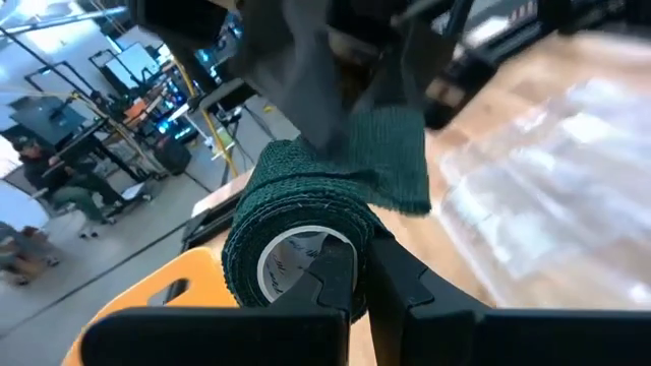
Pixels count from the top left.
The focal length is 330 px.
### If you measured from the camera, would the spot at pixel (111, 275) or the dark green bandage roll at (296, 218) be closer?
The dark green bandage roll at (296, 218)

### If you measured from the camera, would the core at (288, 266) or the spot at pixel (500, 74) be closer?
The core at (288, 266)

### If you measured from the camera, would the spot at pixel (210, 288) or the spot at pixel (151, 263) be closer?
The spot at pixel (210, 288)

